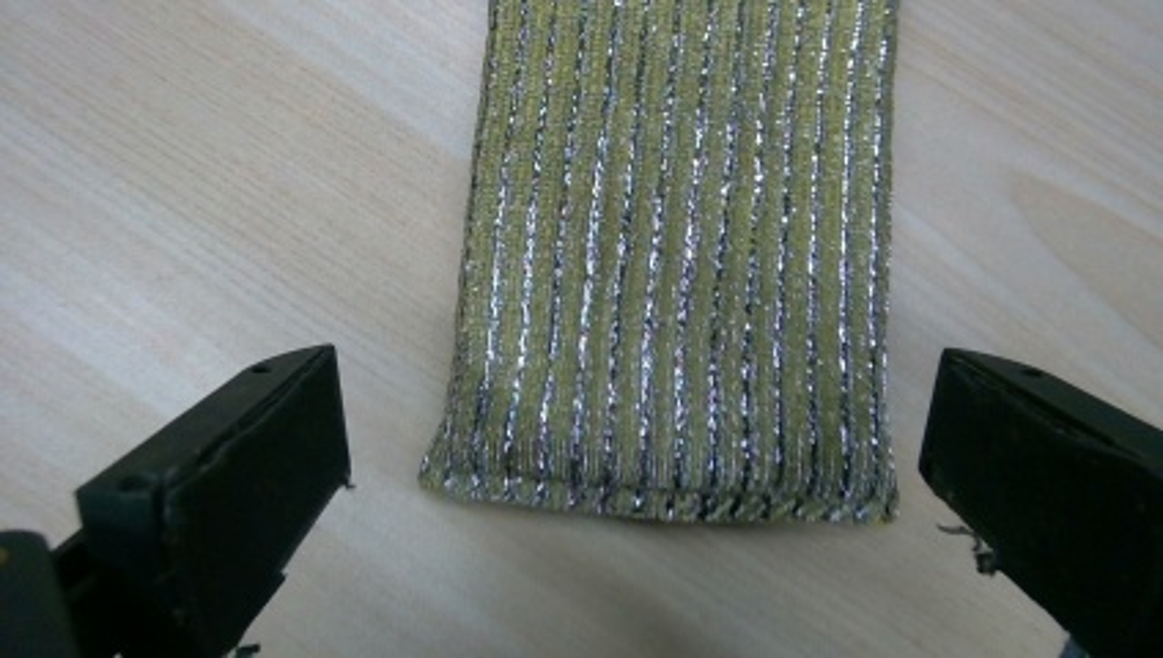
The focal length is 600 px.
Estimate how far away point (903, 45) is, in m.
0.14
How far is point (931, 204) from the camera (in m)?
0.14
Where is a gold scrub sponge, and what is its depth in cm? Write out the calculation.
Position in the image: (678, 259)
Endpoints: (462, 261), (887, 261)
Apparent size = 887 − 462 = 425 px
Real size ≈ 9.4 cm
Distance from the camera = focal length × real size ÷ apparent size = 600 × 9.4 ÷ 425 = 13.3 cm
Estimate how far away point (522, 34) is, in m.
0.14
